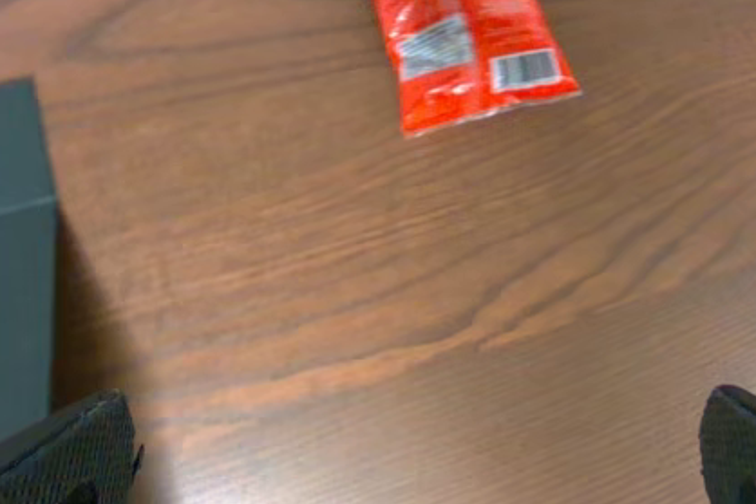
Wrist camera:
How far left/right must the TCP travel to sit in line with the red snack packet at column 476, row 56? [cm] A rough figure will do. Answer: Just about 4 centimeters right.
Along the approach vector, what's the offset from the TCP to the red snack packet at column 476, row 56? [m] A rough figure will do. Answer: Around 0.28 meters to go.
